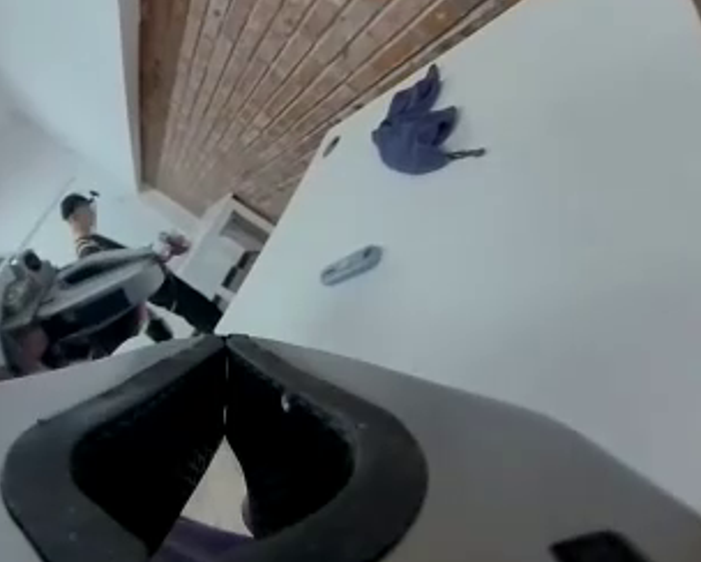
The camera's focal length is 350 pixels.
[request] Tell which is farther away: the spot at pixel 529,26 or the spot at pixel 19,293.
[reply] The spot at pixel 529,26, by depth.
[request] The spot at pixel 81,279 or the knife at 347,263, farther from camera?
[reply] That would be the knife at 347,263.
[request] The spot at pixel 356,28 or the spot at pixel 130,141: which one is farther away from the camera?
[reply] The spot at pixel 130,141, it's more distant.
[request] i need the depth for the spot at pixel 107,199
[reply] Maybe 284.5 centimeters.
[request] How far do you reckon the spot at pixel 356,28 is from the spot at pixel 107,199?
[reply] Just about 330.4 centimeters.
[request] Depth of the spot at pixel 303,116 from the viewer?
[reply] Depth: 98.3 centimeters.
